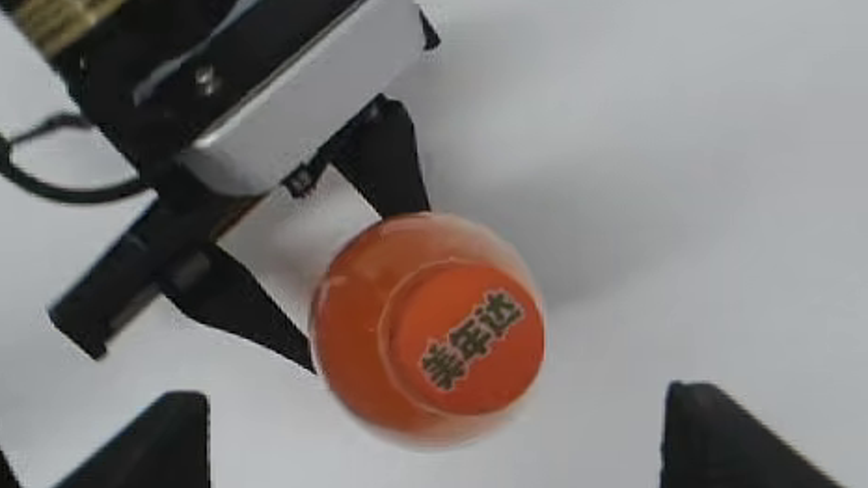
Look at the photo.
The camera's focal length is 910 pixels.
Q: How far must I translate sideways so my jaws align with the orange cap near (462, 347)?
A: 0.4 cm right
Q: Along the gripper's pointing direction, how far is the fingertip plane from the bottle near (425, 306)?
(A) 10.1 cm
(B) 5.5 cm
A: (B) 5.5 cm
Q: Along the viewing direction, how far away is the orange cap near (462, 347)?
(A) 17.1 cm
(B) 12.1 cm
A: (A) 17.1 cm
